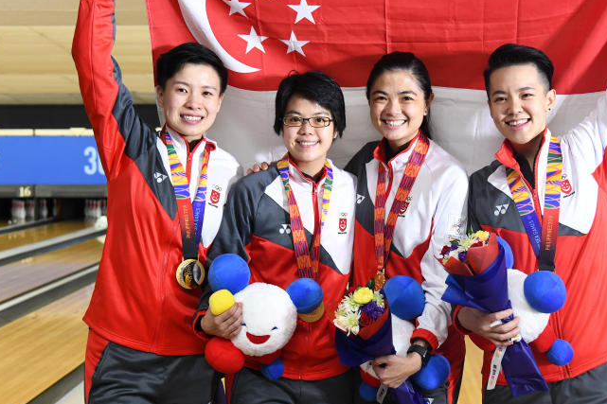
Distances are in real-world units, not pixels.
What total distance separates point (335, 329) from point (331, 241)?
0.22 metres

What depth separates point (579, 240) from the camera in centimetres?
168

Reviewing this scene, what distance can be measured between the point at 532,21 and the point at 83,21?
1232 millimetres

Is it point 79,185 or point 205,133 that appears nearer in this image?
point 205,133

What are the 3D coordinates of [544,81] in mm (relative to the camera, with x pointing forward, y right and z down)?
(1751, 603, -301)

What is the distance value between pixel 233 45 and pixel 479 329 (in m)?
1.11

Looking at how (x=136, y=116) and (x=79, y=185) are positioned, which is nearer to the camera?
(x=136, y=116)

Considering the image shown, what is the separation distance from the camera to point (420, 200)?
1.75 meters

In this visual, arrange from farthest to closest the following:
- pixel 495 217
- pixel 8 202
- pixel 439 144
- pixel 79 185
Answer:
pixel 8 202 > pixel 79 185 > pixel 439 144 > pixel 495 217

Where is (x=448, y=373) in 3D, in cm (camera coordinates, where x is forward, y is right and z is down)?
(165, 34, 40)

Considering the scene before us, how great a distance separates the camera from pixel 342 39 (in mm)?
2119

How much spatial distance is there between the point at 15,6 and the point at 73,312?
2332 mm

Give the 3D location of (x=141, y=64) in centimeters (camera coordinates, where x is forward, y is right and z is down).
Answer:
(818, -181, -154)

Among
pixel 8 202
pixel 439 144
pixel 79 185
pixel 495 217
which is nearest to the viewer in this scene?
pixel 495 217

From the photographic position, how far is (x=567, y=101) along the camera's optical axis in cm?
198

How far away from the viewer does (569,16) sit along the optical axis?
6.57 feet

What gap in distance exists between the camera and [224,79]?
2.02 metres

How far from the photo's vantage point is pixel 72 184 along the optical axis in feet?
32.1

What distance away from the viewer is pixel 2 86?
9661mm

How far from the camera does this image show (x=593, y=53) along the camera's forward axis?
1952 millimetres

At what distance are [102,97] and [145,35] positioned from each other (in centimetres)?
491

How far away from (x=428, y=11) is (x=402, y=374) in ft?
3.52
